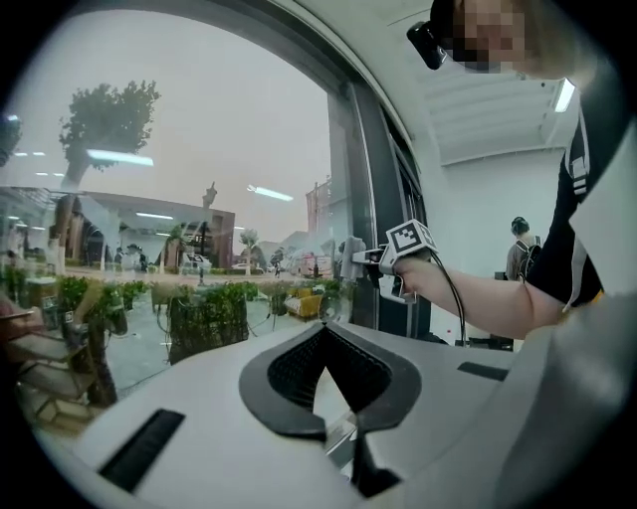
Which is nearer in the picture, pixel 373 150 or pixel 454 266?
pixel 373 150

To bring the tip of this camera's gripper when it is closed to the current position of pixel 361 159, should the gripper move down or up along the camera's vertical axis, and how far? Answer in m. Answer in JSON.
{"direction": "up", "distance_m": 0.508}

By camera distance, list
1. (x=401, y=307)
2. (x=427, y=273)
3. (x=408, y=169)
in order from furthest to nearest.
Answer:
1. (x=408, y=169)
2. (x=401, y=307)
3. (x=427, y=273)

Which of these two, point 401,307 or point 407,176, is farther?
point 407,176

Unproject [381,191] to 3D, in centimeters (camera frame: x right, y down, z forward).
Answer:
(26.8, -26.2, 59.6)

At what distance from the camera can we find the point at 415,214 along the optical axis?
1.090 metres

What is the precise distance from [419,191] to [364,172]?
33.66 inches

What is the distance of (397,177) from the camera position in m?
0.564

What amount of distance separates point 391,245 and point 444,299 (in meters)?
0.146

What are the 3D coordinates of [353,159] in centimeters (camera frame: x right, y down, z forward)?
(17.1, -46.5, 67.4)

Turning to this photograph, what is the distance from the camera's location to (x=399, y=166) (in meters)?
0.786

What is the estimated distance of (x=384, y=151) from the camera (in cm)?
59.4

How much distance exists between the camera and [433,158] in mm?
1133

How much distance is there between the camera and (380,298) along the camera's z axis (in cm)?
55.4

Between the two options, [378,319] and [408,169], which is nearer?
[378,319]

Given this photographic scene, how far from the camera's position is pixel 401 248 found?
10.71 inches

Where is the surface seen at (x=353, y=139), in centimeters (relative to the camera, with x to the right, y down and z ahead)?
(18.4, -60.7, 68.9)

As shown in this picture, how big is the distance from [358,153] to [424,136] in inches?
49.72

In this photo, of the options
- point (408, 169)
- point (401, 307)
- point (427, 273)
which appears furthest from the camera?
point (408, 169)

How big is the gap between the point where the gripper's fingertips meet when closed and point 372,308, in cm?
52.0

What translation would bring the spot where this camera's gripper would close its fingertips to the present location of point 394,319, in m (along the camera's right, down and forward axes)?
(0.276, 0.205, 0.396)

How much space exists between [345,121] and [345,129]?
0.072 metres

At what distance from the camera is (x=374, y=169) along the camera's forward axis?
0.618 m

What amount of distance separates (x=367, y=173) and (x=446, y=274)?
0.580 m

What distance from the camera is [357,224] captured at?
63.9cm

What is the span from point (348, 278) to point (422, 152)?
1.667m
